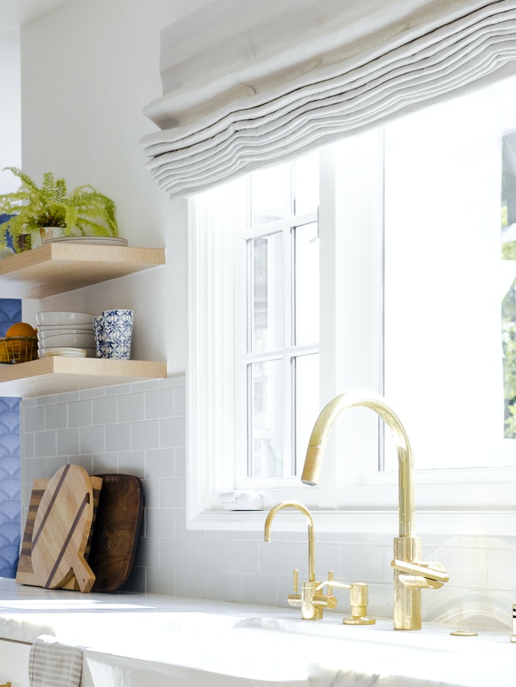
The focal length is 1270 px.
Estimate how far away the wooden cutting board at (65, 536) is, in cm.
321.3
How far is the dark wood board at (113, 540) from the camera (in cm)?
310.7
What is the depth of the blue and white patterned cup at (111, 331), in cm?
303.3
